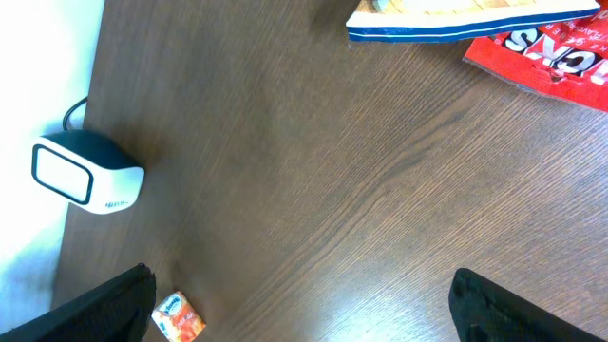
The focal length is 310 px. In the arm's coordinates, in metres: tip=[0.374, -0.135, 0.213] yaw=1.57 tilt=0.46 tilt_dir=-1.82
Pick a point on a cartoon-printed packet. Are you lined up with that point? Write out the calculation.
Cartoon-printed packet: pixel (549, 58)
Where the gripper would land: (405, 141)
Error right in the image: about 0.087 m
Error up in the image: about 0.071 m
Image right, in the arm's axes = (cos(yaw), sin(yaw)) = (cos(1.57), sin(1.57)) = (0.001, 1.000)
Image up, in the arm's axes = (-sin(yaw), cos(yaw)) = (-1.000, 0.001)
Move = error right * image right + error up * image up = 0.087 * (0.001, 1.000) + 0.071 * (-1.000, 0.001) = (-0.071, 0.087) m
Target = tip + move = (0.374, -0.135) + (-0.071, 0.087) = (0.303, -0.048) m
Length of the move = sqrt((-0.071)^2 + 0.087^2) = 0.112 m
Lined up (within 0.02 m)? 0.112 >= 0.02, so no
